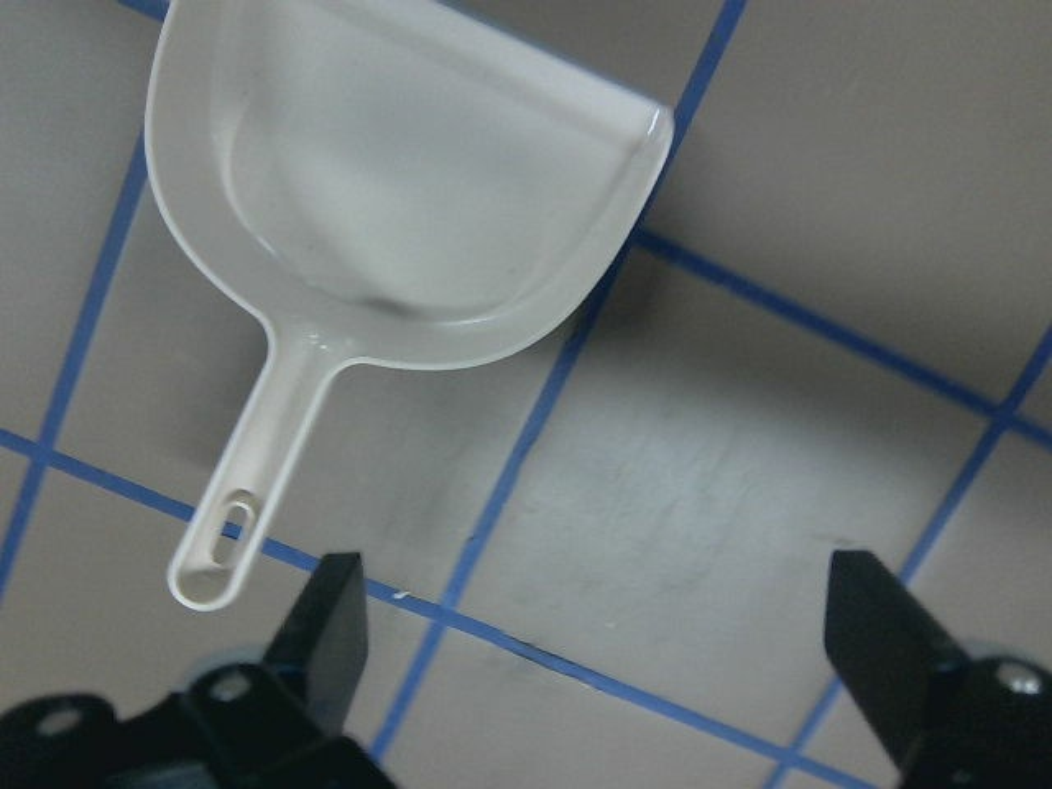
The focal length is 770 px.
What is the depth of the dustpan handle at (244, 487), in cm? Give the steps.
Real span ≈ 12.5 cm
Opposite edges: (193, 607), (312, 332)
Apparent span = √((312 − 193)² + (607 − 332)²) = 300 px
Distance = focal length × real span ÷ apparent span = 770 × 12.5 ÷ 300 = 32.1 cm
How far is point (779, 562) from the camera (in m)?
0.416
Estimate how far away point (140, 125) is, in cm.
35.8
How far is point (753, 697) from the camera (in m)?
0.434
